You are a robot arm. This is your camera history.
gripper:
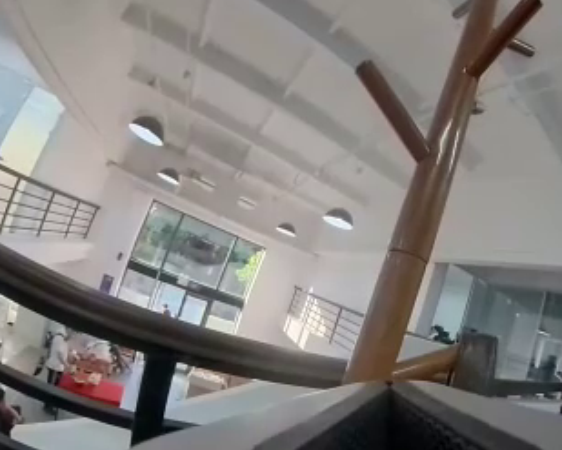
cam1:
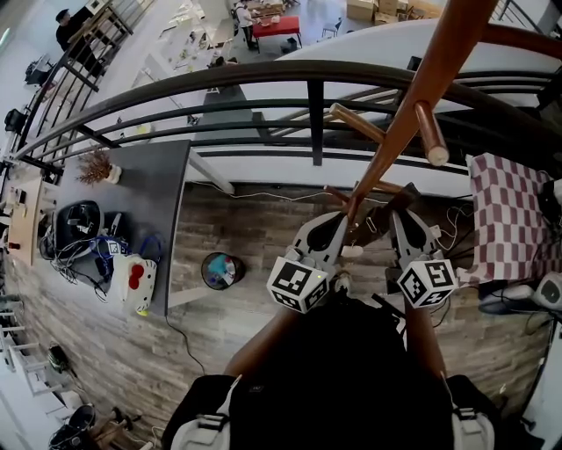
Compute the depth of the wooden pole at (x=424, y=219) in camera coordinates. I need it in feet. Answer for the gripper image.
0.6 ft.
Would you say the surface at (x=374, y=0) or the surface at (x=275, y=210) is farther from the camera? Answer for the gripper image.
The surface at (x=275, y=210).
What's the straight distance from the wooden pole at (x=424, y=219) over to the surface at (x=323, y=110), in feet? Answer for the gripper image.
14.3 ft.
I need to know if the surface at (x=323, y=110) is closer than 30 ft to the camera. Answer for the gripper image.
Yes.
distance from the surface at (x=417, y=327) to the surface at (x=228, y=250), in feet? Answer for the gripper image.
15.2 ft.
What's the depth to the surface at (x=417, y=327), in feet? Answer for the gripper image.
12.7 ft.
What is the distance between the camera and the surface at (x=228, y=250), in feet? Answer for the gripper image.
22.5 ft.
